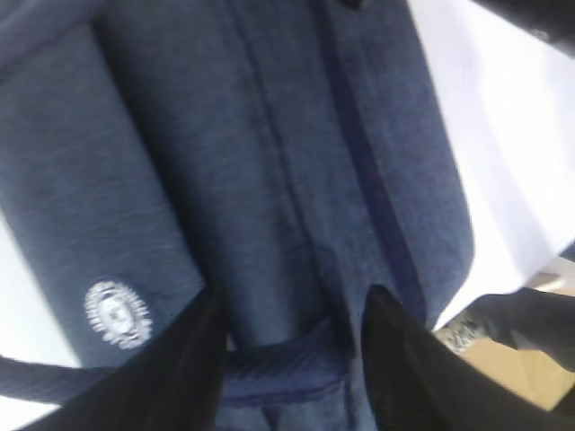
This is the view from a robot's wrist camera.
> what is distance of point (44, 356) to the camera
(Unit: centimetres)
28.2
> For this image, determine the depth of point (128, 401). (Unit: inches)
2.7
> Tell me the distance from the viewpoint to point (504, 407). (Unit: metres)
0.068
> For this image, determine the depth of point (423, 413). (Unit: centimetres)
7.7
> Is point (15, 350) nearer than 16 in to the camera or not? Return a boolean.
true
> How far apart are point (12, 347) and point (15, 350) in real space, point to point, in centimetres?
0.3
